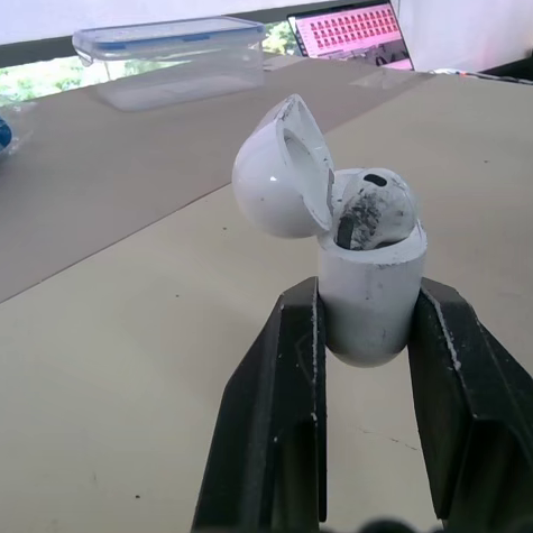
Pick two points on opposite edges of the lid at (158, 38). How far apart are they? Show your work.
Physical size: about 21.3 cm
Edges: (74, 47), (264, 28)
Size in pixels = sqrt((264 - 74)^2 + (47 - 28)^2) = 191 px
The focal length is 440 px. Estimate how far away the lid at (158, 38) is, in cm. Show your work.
Distance from the camera = focal length * physical size / size in pixels = 440 * 21.3 / 191 = 49.1 cm
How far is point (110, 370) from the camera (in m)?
0.182
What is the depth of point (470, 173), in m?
0.338
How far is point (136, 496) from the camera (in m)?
0.140
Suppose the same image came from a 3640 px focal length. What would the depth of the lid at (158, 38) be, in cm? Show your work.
Distance from the camera = focal length * physical size / size in pixels = 3640 * 21.3 / 191 = 405.9 cm
